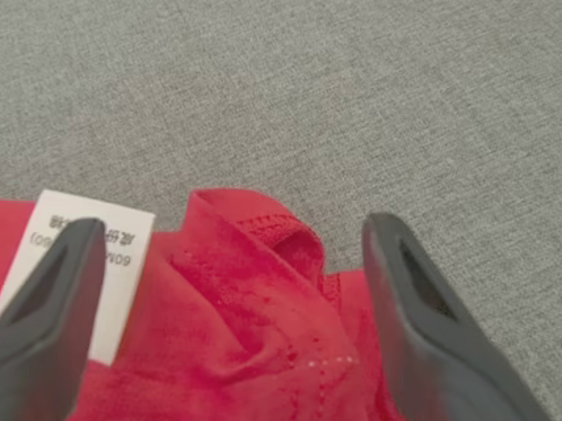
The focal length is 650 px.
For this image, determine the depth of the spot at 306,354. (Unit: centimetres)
~12.1 cm

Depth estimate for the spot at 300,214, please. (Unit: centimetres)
~19.3 cm

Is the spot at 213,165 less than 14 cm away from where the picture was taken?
no

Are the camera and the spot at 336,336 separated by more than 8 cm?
yes

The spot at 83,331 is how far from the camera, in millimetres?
~92 mm

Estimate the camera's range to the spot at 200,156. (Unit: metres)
~0.211 m

